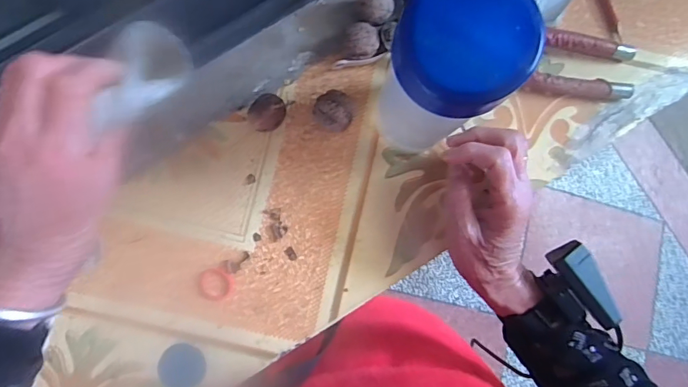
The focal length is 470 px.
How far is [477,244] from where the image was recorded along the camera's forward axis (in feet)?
1.22

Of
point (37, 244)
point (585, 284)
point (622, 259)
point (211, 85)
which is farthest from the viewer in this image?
point (622, 259)

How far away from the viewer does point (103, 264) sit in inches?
16.10

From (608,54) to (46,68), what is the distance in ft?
1.46

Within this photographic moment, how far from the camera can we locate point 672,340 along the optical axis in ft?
5.18

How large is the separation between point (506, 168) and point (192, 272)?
0.892 feet

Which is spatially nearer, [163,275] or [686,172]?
[163,275]

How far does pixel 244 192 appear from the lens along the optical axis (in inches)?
16.51

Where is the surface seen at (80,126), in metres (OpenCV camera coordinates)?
(-0.144, -0.037, 0.259)

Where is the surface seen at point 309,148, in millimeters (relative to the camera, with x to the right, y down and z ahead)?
(-32, -41, 427)

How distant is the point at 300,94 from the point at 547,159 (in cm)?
23.6

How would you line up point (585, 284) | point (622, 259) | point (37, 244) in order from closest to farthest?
point (37, 244) → point (585, 284) → point (622, 259)

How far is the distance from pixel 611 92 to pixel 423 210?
0.21 metres

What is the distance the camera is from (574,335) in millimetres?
388

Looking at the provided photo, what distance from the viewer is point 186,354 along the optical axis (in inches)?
15.87

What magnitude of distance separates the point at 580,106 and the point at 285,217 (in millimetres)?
294

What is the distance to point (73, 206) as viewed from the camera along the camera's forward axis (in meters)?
0.27

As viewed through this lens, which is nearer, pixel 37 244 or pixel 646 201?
pixel 37 244

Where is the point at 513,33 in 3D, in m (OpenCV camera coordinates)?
(0.091, -0.085, 0.253)

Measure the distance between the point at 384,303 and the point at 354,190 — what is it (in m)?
0.24

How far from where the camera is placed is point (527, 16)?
0.25m

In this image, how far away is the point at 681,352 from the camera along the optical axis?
157.1cm

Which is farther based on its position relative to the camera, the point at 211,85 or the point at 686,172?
the point at 686,172
